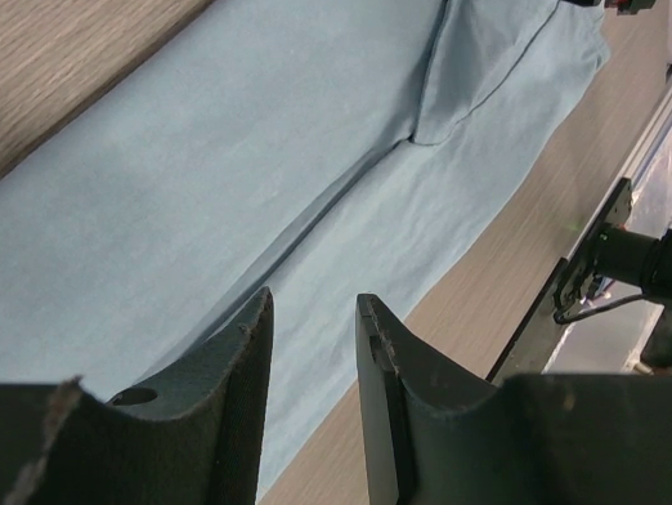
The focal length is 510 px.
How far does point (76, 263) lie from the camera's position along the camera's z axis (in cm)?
19.6

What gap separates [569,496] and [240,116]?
219 mm

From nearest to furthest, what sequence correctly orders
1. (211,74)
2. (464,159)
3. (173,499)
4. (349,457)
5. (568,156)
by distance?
1. (173,499)
2. (211,74)
3. (464,159)
4. (349,457)
5. (568,156)

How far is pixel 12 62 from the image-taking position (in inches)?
6.44

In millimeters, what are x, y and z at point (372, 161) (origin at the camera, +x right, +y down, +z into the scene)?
(22, -54, 298)

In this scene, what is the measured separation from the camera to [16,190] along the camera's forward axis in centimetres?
17.3

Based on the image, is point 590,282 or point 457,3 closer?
point 457,3

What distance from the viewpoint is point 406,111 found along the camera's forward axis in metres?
0.306

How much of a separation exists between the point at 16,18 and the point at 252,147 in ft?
0.346

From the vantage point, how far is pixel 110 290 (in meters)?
0.209

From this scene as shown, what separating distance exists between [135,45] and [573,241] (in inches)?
21.53

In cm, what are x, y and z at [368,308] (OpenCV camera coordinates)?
(0.8, 1.4, 12.6)

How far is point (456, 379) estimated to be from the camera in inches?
3.23

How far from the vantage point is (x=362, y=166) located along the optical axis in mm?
294

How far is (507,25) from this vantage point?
0.350 metres

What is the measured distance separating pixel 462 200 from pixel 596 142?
290 millimetres

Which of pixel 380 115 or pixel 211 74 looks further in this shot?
pixel 380 115

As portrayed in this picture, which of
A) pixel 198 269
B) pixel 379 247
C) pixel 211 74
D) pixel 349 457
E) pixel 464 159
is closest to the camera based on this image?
pixel 211 74

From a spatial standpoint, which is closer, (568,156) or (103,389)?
(103,389)

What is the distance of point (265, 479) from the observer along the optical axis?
1.043 ft

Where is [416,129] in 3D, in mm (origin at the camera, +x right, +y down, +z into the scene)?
(48, -74, 302)

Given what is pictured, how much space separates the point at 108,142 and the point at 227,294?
0.311 ft

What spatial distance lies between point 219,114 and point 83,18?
64mm
